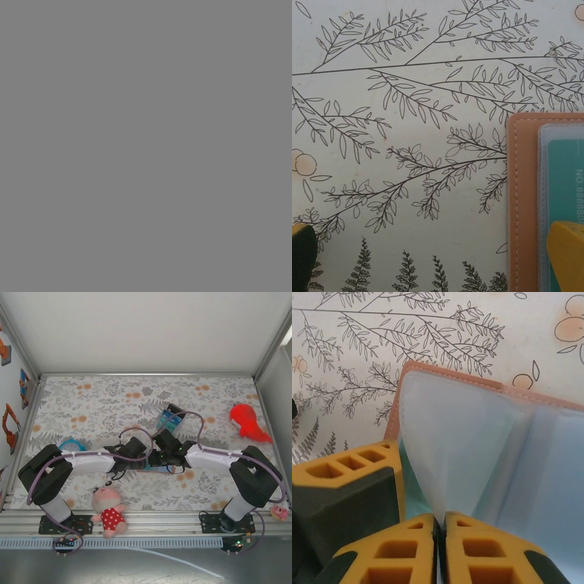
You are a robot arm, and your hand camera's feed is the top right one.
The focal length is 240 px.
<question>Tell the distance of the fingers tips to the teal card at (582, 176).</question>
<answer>6.6 centimetres</answer>
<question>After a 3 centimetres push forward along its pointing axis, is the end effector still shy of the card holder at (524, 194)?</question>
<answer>No</answer>
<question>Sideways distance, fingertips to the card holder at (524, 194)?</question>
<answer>4.1 centimetres right</answer>
